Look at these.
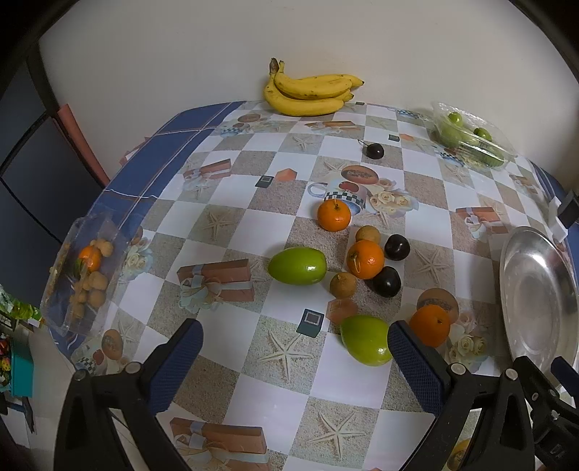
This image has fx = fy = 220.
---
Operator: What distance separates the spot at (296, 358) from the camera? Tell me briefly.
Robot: Approximately 186 millimetres.
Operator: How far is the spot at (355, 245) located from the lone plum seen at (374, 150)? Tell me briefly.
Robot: I'd say 182 millimetres.
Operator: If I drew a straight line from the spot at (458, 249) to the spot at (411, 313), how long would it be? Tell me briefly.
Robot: I get 109 millimetres.
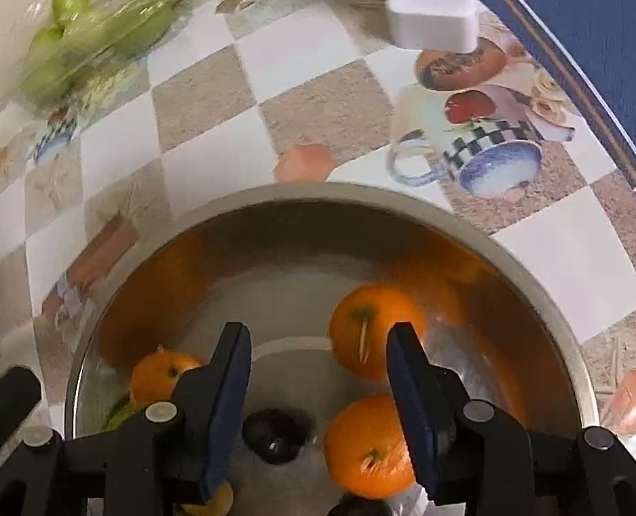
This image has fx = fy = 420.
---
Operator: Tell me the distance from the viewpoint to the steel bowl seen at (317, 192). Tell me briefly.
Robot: 166 millimetres or so.
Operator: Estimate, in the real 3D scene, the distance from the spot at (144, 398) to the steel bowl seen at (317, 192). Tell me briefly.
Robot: Approximately 120 millimetres.
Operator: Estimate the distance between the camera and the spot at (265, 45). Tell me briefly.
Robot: Maybe 238 millimetres.
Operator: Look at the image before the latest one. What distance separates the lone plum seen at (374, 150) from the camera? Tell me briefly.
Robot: I'd say 291 millimetres.
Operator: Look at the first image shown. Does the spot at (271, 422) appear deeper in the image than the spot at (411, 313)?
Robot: No
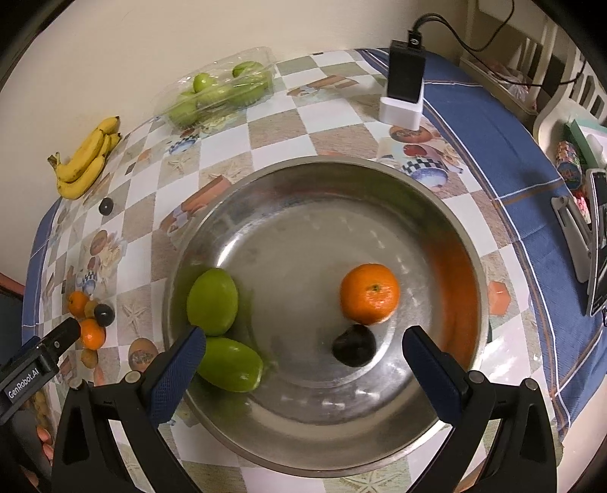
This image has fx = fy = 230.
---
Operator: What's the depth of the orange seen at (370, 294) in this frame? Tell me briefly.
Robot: Roughly 132 millimetres.
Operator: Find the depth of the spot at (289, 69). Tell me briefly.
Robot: The depth is 301 millimetres.
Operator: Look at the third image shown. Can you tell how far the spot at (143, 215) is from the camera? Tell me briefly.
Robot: Maybe 237 millimetres.
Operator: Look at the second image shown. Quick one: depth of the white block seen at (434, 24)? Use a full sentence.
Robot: The camera is 187 millimetres from the white block seen at (434, 24).
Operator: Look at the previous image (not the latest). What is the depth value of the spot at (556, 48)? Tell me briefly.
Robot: I'd say 185 millimetres.
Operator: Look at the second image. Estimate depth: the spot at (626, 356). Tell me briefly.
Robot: I'd say 143 millimetres.
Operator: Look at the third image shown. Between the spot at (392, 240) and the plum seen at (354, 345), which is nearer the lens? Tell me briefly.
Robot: The plum seen at (354, 345), I think.
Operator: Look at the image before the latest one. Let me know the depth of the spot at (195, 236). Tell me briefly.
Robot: I'd say 181 millimetres.
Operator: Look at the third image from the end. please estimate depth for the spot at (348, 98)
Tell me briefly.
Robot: Close to 408 millimetres.
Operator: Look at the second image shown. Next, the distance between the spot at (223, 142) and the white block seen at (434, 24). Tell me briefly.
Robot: Looks like 134 millimetres.
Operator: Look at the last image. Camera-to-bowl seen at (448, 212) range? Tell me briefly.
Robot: Close to 141 millimetres.
